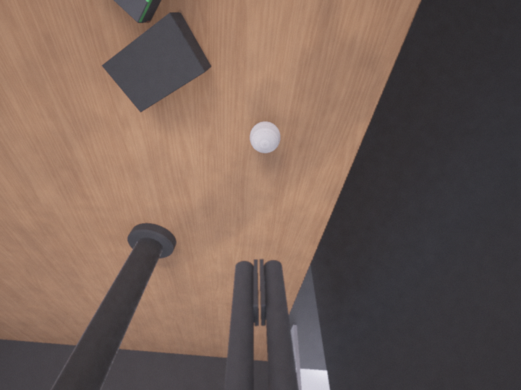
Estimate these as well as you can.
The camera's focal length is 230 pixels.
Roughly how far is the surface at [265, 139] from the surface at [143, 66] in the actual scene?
15.1 centimetres.

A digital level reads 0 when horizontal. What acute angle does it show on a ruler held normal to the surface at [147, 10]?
1°.

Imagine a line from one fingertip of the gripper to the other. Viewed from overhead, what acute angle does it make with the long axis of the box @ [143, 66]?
27°.

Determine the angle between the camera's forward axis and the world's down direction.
39°.

